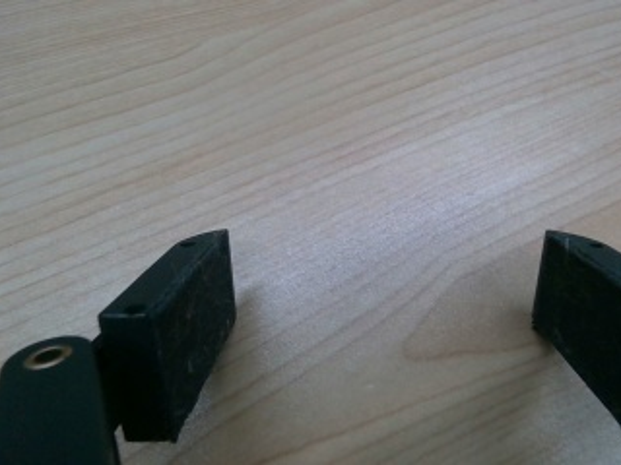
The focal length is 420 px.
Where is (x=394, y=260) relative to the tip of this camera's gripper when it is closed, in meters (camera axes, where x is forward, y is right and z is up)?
(0.000, 0.004, 0.000)

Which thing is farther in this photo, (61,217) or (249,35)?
(249,35)

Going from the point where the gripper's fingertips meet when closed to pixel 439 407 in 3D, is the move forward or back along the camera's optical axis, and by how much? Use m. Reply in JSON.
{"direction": "back", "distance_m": 0.018}

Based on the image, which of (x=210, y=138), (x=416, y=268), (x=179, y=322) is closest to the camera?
(x=179, y=322)

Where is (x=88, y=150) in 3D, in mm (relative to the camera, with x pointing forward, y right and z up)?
(138, -70, 26)

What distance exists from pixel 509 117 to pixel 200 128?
0.333 ft

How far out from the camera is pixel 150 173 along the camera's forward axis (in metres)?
0.13

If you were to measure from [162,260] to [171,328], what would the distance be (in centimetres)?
1.6

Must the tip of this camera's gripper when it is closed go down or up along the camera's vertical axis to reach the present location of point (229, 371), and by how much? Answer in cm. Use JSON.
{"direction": "down", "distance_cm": 2.6}

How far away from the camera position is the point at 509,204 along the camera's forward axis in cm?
11.9

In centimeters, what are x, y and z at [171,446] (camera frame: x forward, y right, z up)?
(9.5, -3.0, -4.7)

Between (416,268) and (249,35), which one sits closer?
(416,268)

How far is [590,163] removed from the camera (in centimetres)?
12.4

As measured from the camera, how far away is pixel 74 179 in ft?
0.44

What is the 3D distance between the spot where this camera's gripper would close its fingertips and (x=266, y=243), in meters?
0.03

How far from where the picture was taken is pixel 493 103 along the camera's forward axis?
138mm

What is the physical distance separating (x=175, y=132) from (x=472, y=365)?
4.42 inches

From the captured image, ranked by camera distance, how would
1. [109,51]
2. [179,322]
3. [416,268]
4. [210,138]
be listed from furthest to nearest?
[109,51] → [210,138] → [416,268] → [179,322]

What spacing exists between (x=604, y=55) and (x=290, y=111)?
0.12m

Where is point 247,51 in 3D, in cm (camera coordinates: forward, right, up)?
(15.7, -2.3, 6.7)

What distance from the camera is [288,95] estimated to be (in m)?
0.14

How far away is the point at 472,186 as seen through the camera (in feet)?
0.40

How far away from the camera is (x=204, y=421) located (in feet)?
0.32

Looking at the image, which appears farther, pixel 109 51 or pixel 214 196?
pixel 109 51

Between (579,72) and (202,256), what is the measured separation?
145 mm

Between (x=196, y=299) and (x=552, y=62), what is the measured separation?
14.7cm

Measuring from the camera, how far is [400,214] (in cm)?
12.0
